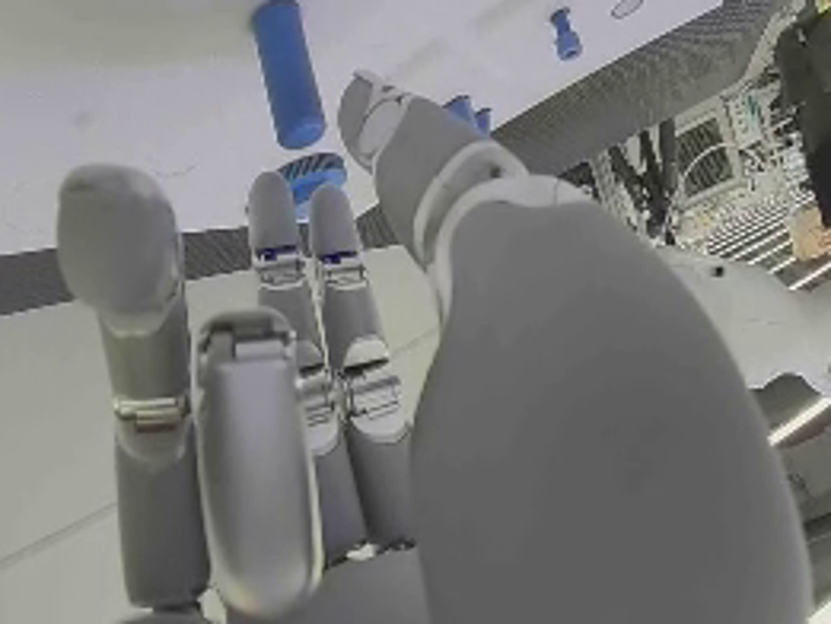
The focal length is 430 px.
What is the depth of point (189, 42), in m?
0.129
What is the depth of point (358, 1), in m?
0.153
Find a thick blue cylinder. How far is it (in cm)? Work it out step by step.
Location: (294, 100)
Endpoints: (272, 2), (305, 148)
Size in the image = √((305 - 272)² + (148 - 2)²) = 150 px
True size ≈ 4.5 cm
Distance = focal length × true size / size in the image = 430 × 4.5 / 150 = 12.9 cm
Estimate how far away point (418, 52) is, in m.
0.204
